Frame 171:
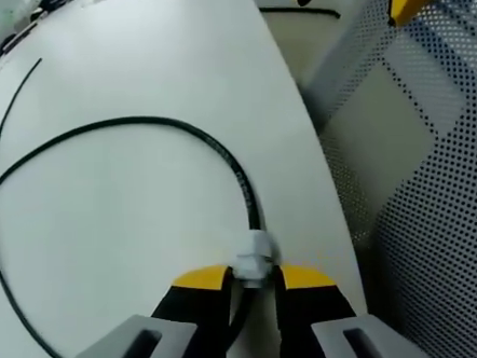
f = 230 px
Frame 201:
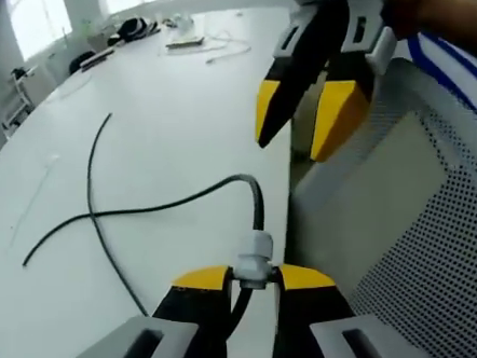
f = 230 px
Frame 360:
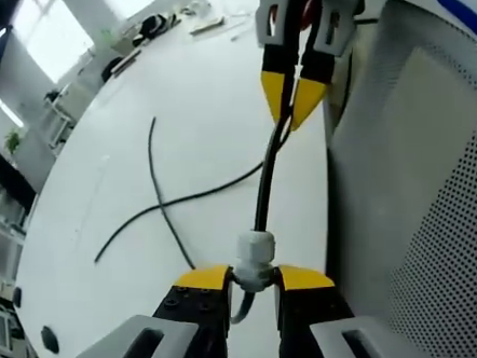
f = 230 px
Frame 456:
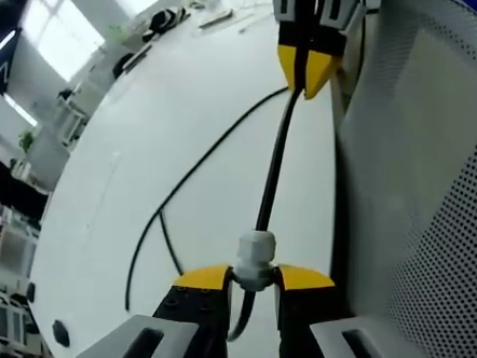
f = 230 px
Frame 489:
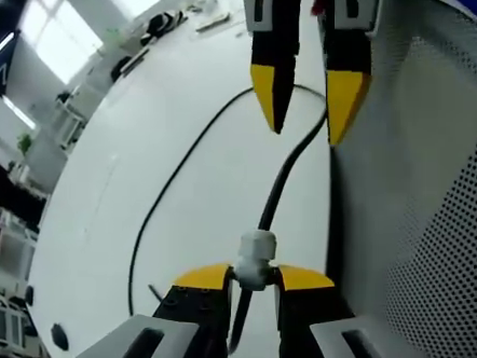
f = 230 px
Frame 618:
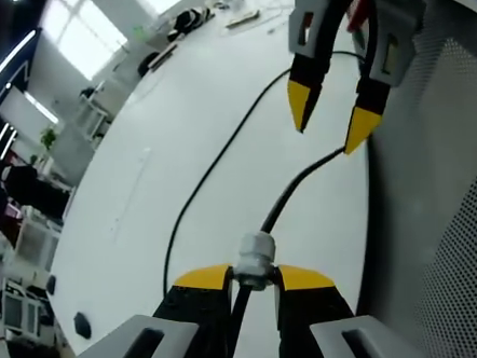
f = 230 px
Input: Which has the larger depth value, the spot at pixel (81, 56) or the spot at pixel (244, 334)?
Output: spot at pixel (81, 56)
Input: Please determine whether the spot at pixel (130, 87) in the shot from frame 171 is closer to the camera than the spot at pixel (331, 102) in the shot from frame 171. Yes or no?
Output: no
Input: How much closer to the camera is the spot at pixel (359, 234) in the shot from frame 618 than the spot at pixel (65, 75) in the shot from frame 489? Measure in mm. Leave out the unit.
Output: 2480
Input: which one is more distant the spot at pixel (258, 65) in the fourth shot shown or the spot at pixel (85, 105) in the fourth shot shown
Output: spot at pixel (85, 105) in the fourth shot shown
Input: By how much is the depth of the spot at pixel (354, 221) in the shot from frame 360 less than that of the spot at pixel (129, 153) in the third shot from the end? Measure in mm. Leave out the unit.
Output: 332
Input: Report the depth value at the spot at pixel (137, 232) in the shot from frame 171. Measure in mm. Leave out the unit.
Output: 136
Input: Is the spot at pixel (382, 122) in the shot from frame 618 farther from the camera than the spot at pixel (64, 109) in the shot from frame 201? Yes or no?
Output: no
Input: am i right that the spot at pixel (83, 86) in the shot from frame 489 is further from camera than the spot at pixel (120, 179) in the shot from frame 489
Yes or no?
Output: yes
